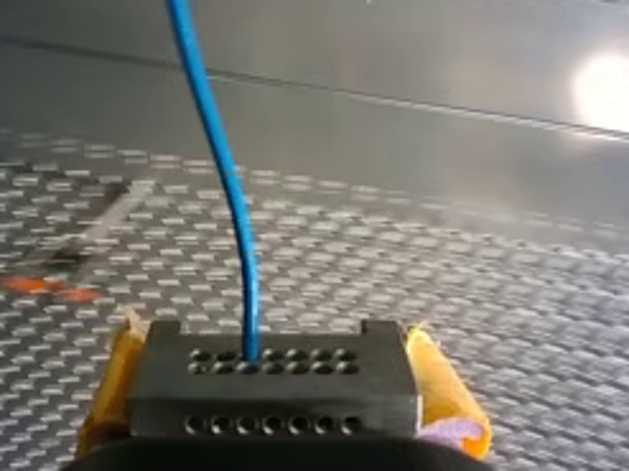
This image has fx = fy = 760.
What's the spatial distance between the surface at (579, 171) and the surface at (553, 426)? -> Approximately 16.5 cm.
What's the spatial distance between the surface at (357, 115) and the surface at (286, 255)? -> Approximately 9.5 cm.
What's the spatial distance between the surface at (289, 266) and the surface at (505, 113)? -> Approximately 15.3 cm.
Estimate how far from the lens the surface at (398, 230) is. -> Depth: 46.3 cm.
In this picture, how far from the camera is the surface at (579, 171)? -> Depth: 45.2 cm.
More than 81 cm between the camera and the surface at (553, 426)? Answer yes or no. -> no
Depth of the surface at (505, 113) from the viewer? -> That's 44.2 cm.
